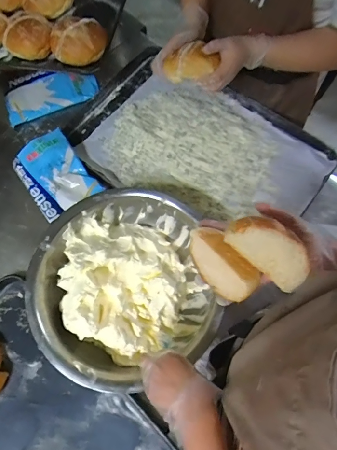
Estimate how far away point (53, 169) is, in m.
0.754
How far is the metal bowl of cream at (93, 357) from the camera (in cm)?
64.8
